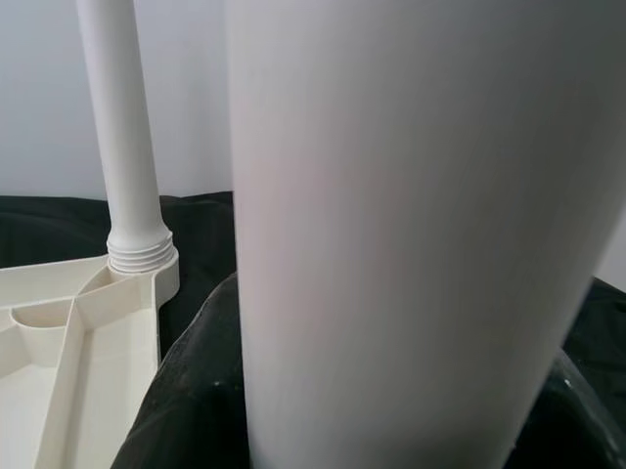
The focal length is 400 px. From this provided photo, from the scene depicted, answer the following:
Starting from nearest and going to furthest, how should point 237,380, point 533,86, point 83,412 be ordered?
point 533,86, point 237,380, point 83,412

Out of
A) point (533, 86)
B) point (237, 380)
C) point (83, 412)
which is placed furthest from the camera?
point (83, 412)

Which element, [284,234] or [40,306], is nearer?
[284,234]

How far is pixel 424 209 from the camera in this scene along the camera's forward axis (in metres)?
0.04

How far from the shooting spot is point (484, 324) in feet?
0.16

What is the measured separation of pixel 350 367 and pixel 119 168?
0.29 m

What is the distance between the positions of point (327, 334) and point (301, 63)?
1.30 inches

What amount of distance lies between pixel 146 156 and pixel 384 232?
0.970 feet

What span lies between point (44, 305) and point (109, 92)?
0.16 meters

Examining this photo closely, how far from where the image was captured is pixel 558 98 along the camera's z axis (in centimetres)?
3.9

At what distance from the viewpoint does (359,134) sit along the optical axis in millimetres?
42

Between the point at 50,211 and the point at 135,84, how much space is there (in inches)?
10.49

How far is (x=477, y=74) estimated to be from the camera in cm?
3.8

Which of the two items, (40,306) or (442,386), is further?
(40,306)

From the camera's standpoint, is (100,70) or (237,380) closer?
(237,380)

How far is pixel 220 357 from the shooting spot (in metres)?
0.06

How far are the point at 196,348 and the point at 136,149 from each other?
0.27 metres

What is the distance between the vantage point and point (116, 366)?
10.08 inches

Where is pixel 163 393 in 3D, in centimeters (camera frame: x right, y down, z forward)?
(-2.2, 2.4, 5.8)

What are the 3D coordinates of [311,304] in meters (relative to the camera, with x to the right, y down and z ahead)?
(0.000, 0.010, 0.051)

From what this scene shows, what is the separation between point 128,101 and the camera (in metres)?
0.28

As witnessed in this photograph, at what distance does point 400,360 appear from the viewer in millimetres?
52

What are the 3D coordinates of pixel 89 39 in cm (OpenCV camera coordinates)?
(-14.7, -12.5, 25.9)
